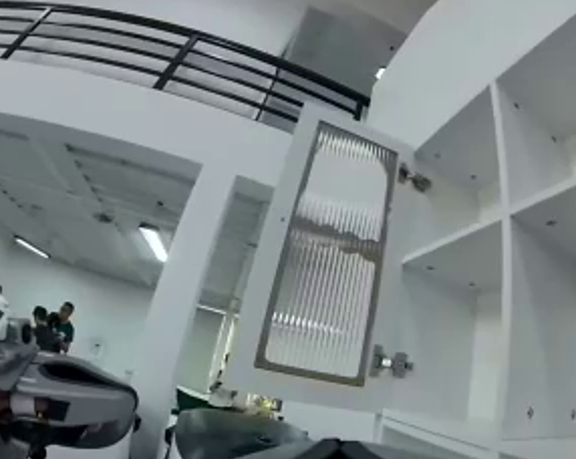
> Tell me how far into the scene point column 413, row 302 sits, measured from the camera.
Around 582 mm.
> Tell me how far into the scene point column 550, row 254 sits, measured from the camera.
Around 361 mm.
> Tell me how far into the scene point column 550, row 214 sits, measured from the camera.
Around 326 mm.
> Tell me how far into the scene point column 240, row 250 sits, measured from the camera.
Around 3075 mm.
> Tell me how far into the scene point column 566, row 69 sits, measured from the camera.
Around 399 mm.
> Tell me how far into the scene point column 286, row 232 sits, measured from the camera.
Around 586 mm.
